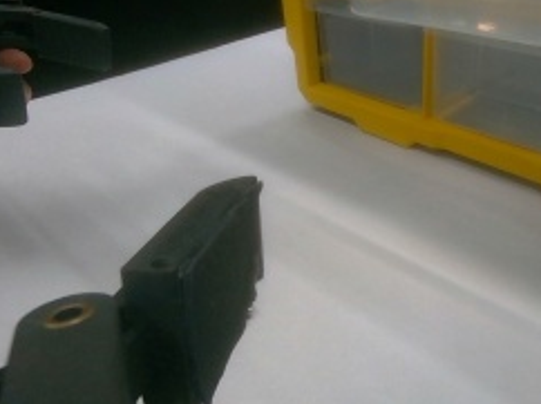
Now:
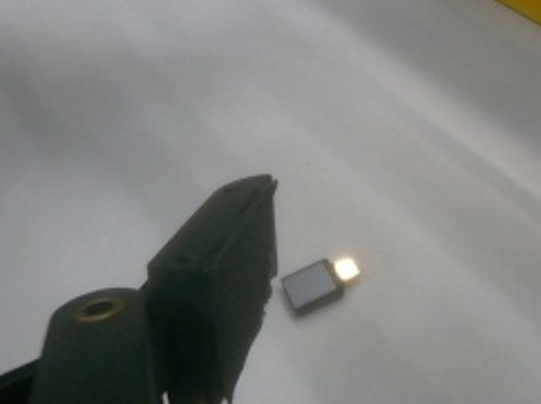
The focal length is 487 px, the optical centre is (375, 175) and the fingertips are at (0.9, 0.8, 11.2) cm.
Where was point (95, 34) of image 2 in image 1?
[63, 181]
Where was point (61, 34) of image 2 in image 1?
[36, 183]
